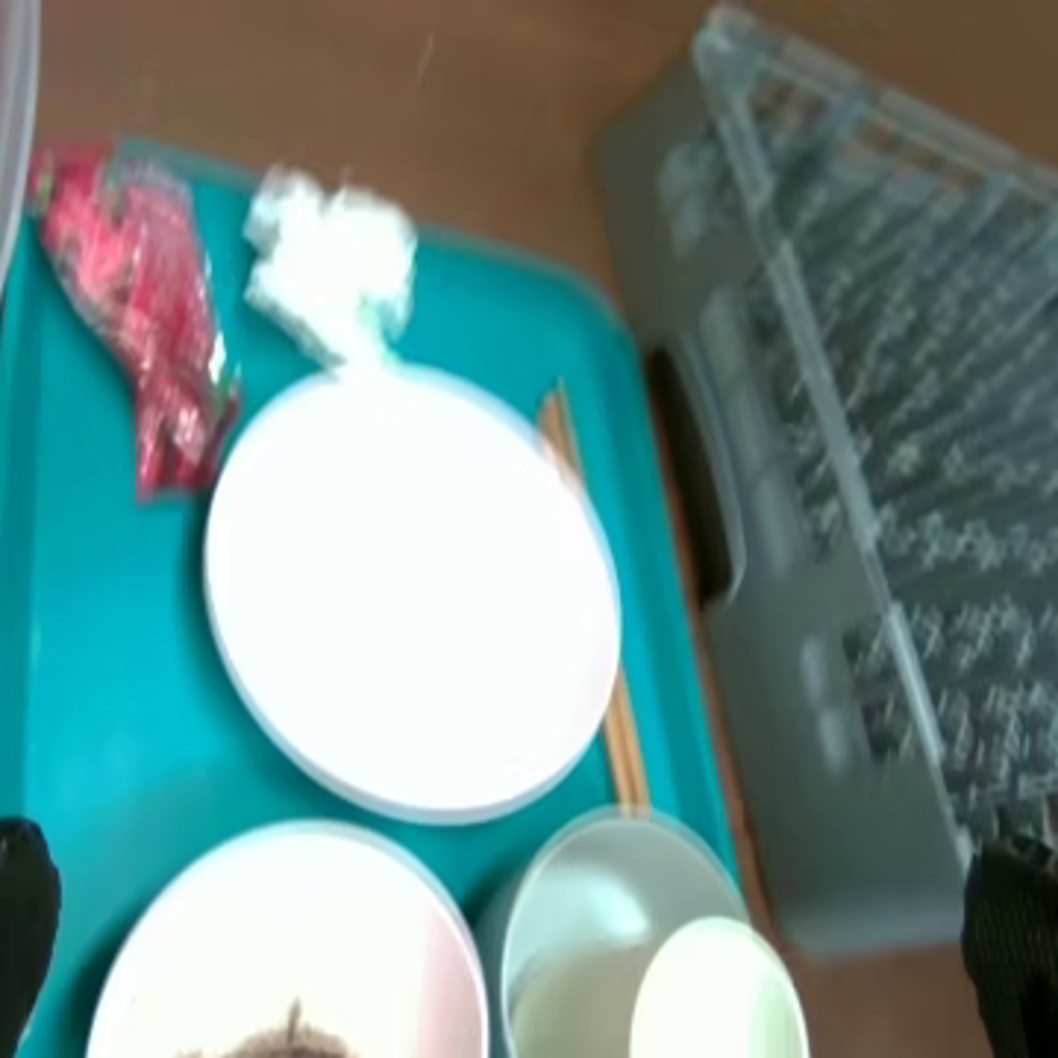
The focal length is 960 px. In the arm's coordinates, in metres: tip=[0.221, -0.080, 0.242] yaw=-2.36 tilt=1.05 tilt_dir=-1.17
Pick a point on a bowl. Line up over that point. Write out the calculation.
Bowl: pixel (298, 944)
Going straight down, the gripper lands at: (44, 966)
Error right in the image ≈ 0.074 m
Error up in the image ≈ 0.009 m
Image right, in the arm's axes = (cos(yaw), sin(yaw)) = (cos(-2.36), sin(-2.36)) = (-0.710, -0.704)
Image up, in the arm's axes = (-sin(yaw), cos(yaw)) = (0.704, -0.710)
Move = error right × image right + error up × image up = 0.074 × (-0.710, -0.704) + 0.009 × (0.704, -0.710) = (-0.046, -0.058) m
Target = tip + move = (0.221, -0.080) + (-0.046, -0.058) = (0.175, -0.138) m
Distance to move = √((-0.046)² + (-0.058)²) = 0.074 m
Lined up already (within 0.02 m)? 0.074 ≥ 0.02, so no
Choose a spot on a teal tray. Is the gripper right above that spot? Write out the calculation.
Teal tray: pixel (121, 750)
Going straight down, the gripper lands at: (44, 966)
Error right in the image ≈ 0.010 m
Error up in the image ≈ 0.067 m
Image right, in the arm's axes = (cos(yaw), sin(yaw)) = (cos(-2.36), sin(-2.36)) = (-0.710, -0.704)
Image up, in the arm's axes = (-sin(yaw), cos(yaw)) = (0.704, -0.710)
Move = error right × image right + error up × image up = 0.010 × (-0.710, -0.704) + 0.067 × (0.704, -0.710) = (0.040, -0.055) m
Target = tip + move = (0.221, -0.080) + (0.040, -0.055) = (0.261, -0.135) m
Distance to move = √(0.040² + (-0.055)²) = 0.068 m
Lined up (within 0.02 m)? 0.068 ≥ 0.02, so no
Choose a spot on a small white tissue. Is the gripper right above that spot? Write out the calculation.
Small white tissue: pixel (330, 277)
Going straight down, the gripper lands at: (44, 966)
Error right in the image ≈ 0.048 m
Error up in the image ≈ 0.269 m
Image right, in the arm's axes = (cos(yaw), sin(yaw)) = (cos(-2.36), sin(-2.36)) = (-0.710, -0.704)
Image up, in the arm's axes = (-sin(yaw), cos(yaw)) = (0.704, -0.710)
Move = error right × image right + error up × image up = 0.048 × (-0.710, -0.704) + 0.269 × (0.704, -0.710) = (0.155, -0.225) m
Target = tip + move = (0.221, -0.080) + (0.155, -0.225) = (0.376, -0.305) m
Distance to move = √(0.155² + (-0.225)²) = 0.273 m
Lined up (within 0.02 m)? 0.273 ≥ 0.02, so no
